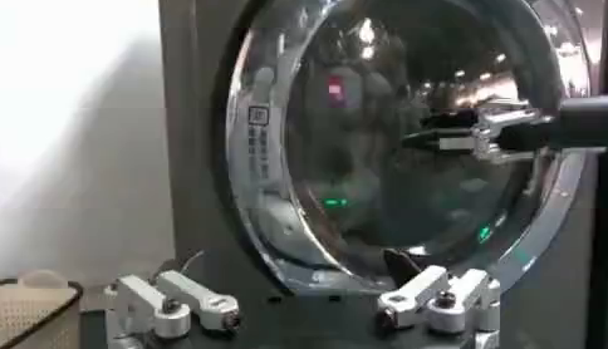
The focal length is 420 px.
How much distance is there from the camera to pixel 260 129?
47.0cm

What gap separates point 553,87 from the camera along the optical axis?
1.932 ft

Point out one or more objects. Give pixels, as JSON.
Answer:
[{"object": "door", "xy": [405, 103]}]

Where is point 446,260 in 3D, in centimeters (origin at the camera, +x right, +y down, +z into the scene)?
(20.5, 12.4, 62.0)

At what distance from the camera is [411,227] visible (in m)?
0.635

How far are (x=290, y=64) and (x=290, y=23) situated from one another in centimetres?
4.7

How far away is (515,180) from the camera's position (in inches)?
25.41

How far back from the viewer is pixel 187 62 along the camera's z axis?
1.784ft

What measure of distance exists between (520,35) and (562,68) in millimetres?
71

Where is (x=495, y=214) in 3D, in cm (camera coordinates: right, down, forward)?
(28.9, 5.9, 65.1)

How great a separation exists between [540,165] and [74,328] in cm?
89.0

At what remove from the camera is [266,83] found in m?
0.463

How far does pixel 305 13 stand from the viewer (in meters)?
0.462

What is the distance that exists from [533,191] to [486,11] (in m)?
0.267

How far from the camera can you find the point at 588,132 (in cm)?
36.5
